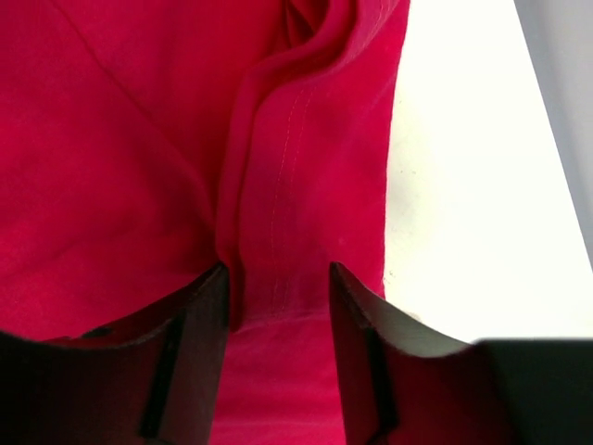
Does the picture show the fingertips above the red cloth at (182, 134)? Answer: No.
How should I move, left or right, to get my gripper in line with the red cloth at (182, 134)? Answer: Left.
